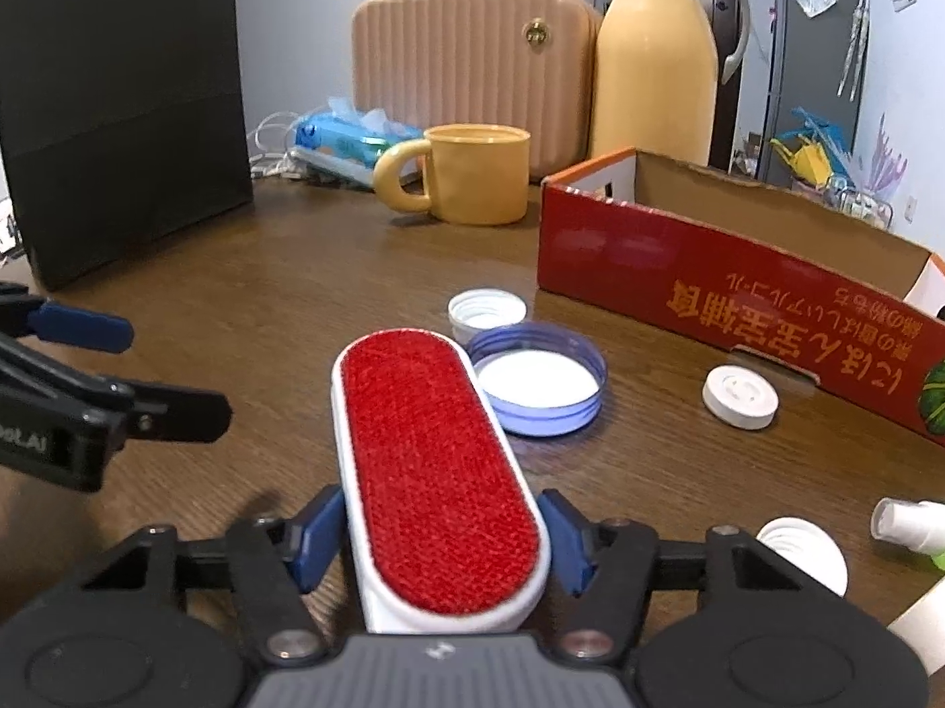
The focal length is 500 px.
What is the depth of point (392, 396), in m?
0.158
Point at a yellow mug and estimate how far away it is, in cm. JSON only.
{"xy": [473, 173], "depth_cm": 39.6}
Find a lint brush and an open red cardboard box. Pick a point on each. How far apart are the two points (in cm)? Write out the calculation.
Lint brush: pixel (434, 452), depth ≈ 14.0 cm
Open red cardboard box: pixel (742, 298), depth ≈ 24.0 cm
Gap across the image ≈ 18.1 cm
Depth gap = 24.0 - 14.0 = 10.0 cm
Straight-line distance = √(gap across the image² + depth gap²) = √(18.1² + 10.0²) = 20.7 cm
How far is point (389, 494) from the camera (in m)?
0.128
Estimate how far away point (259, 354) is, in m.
0.263
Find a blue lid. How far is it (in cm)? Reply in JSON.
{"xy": [537, 378], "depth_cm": 23.6}
